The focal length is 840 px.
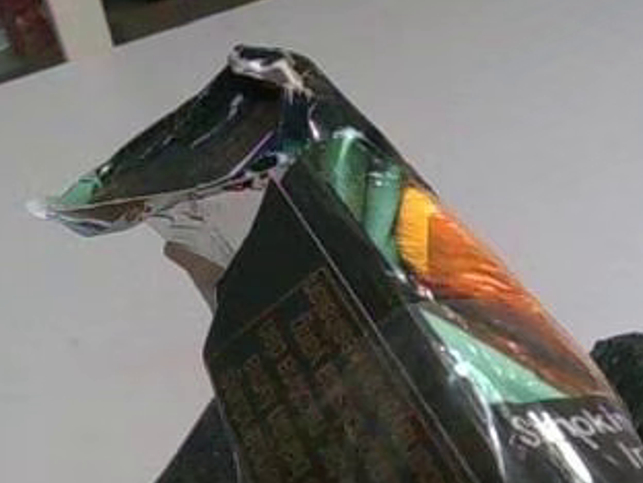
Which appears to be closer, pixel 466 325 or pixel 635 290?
pixel 466 325

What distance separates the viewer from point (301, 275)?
0.070 meters

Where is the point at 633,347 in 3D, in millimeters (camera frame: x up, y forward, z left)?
(-10, 78, -30)

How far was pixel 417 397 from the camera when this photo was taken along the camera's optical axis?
0.060m

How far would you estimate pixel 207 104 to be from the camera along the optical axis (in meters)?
0.085

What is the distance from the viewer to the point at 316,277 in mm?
69

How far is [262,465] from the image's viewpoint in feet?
0.217

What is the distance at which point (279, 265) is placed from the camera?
0.240ft

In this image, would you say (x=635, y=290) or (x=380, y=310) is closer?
(x=380, y=310)

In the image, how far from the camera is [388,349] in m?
0.062

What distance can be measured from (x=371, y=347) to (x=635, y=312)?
21.2cm

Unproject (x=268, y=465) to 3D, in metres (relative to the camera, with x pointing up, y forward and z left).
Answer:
(-0.018, 0.066, 0.004)

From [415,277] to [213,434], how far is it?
0.023 meters

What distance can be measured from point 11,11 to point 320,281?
0.981 metres

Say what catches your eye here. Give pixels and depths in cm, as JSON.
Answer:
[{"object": "shiny snack wrapper", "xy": [437, 446], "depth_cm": 5.8}]

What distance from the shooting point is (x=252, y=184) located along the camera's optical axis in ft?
0.255
